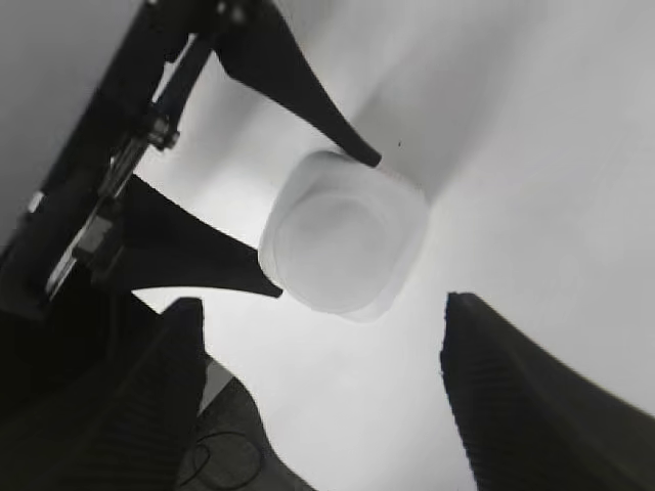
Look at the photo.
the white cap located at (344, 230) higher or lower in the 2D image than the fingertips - Higher.
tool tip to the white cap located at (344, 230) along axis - 4.6 cm.
